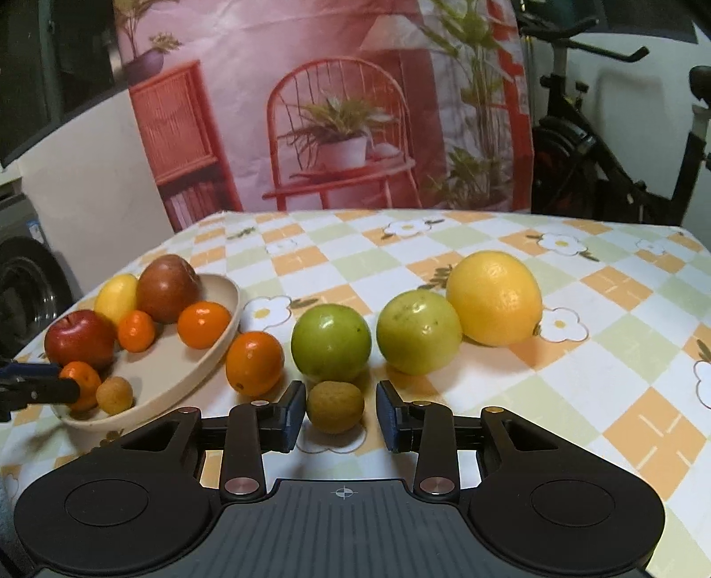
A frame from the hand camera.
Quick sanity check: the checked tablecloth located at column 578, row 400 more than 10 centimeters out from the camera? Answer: Yes.
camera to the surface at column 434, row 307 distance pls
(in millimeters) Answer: 167 millimeters.
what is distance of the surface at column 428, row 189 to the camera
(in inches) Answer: 38.4 inches.
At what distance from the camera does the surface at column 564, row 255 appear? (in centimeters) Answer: 26.0 centimeters.
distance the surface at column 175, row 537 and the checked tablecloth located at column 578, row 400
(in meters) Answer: 0.183 meters.
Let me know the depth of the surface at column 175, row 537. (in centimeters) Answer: 3.8 centimeters.
